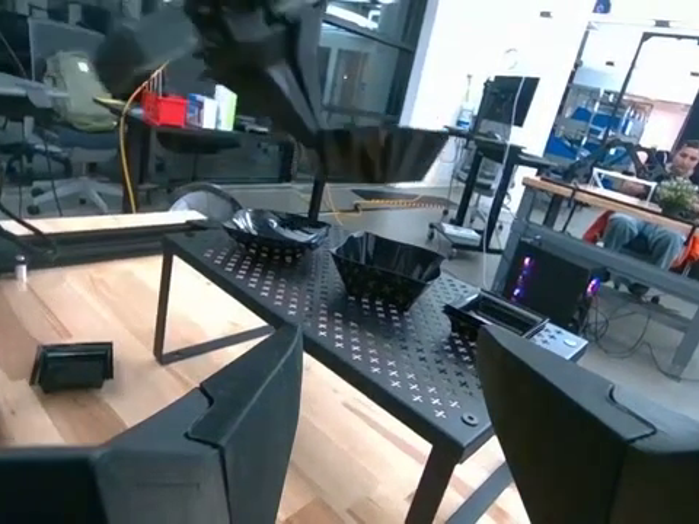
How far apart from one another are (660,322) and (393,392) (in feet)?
10.597

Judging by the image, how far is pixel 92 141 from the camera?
2.939 m

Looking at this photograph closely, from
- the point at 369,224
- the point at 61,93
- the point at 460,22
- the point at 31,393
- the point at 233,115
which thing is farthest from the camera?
the point at 460,22

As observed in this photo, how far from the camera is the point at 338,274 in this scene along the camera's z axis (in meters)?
0.424

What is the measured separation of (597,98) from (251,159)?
3497 mm

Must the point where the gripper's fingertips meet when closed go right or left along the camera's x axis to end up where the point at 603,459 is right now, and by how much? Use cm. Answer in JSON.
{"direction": "right", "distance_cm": 2.3}

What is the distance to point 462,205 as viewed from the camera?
401.7 cm

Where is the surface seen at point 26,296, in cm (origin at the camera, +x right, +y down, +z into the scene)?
(-36.8, 3.9, 53.5)

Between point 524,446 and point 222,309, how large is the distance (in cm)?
55.0

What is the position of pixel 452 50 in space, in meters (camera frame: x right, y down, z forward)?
(1.100, -2.275, 5.045)

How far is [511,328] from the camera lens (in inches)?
13.74

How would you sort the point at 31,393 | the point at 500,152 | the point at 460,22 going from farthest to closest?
1. the point at 460,22
2. the point at 500,152
3. the point at 31,393

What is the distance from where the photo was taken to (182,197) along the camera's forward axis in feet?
6.648

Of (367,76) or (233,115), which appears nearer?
(233,115)

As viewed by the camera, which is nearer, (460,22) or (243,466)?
(243,466)

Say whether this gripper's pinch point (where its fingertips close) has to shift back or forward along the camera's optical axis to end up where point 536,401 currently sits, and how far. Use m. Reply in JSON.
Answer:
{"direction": "back", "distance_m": 0.031}

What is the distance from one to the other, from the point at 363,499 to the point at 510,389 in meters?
0.321

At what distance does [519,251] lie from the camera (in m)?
2.882

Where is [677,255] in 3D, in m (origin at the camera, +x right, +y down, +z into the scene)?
(2.228, -0.044, 3.166)

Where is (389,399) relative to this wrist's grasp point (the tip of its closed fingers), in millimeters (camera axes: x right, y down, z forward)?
(12, 61, 162)

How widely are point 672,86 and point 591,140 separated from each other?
0.946 m

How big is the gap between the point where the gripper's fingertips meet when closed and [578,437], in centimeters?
4.8

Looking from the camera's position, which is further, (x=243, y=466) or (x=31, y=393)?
(x=31, y=393)

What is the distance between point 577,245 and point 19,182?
3.602 m

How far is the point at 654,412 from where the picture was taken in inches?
2.53

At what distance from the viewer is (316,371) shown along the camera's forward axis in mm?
514

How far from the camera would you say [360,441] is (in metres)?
0.425
